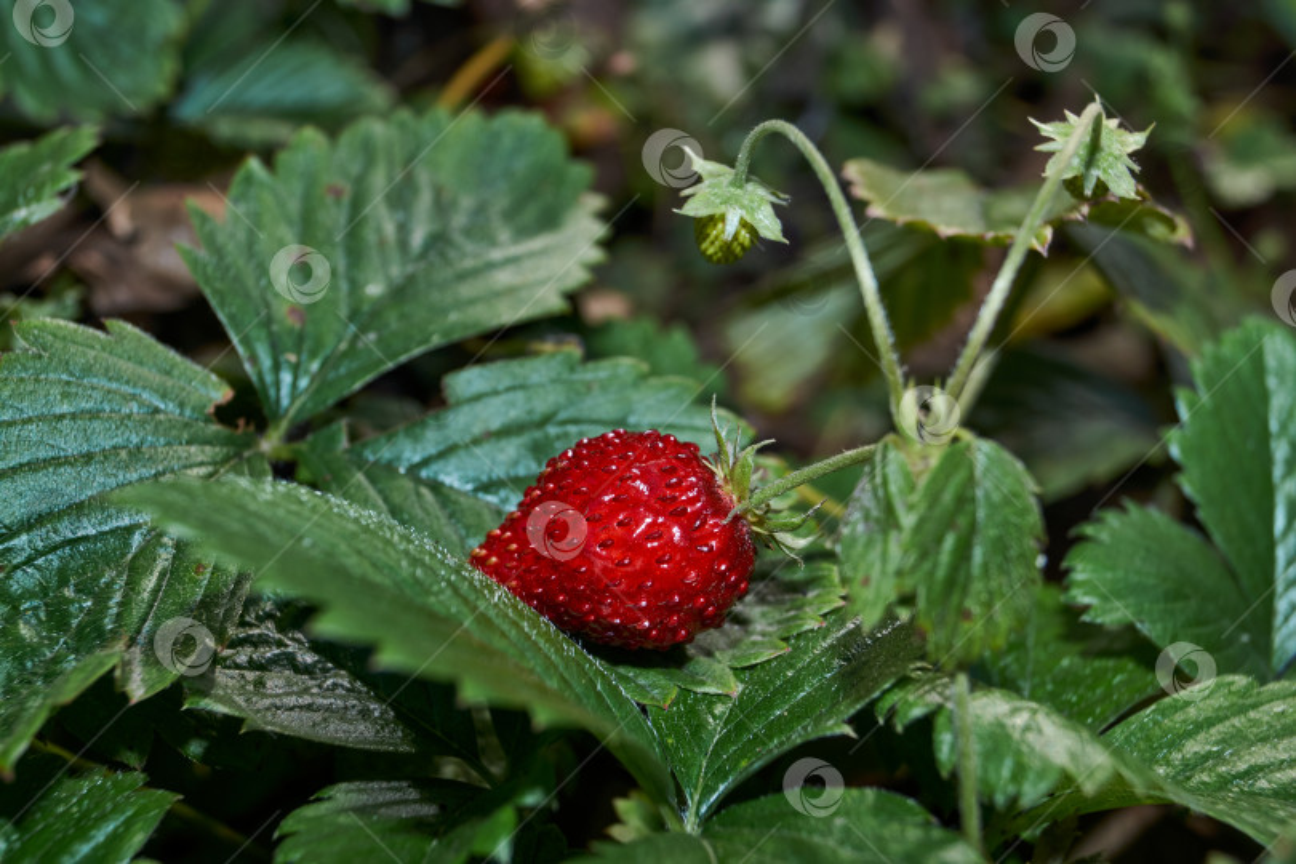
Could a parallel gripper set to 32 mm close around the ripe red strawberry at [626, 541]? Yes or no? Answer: yes
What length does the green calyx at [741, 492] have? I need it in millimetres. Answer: 12 mm
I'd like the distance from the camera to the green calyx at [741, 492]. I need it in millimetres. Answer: 106 mm
